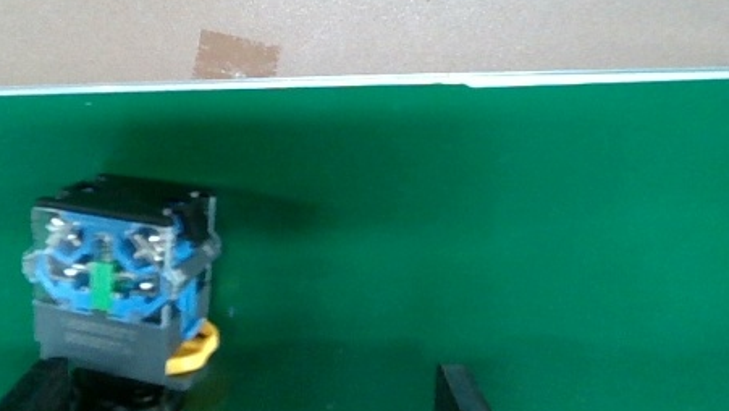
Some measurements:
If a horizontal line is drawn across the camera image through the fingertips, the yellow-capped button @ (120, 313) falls above it.
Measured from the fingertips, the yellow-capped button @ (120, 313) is 44 mm away.
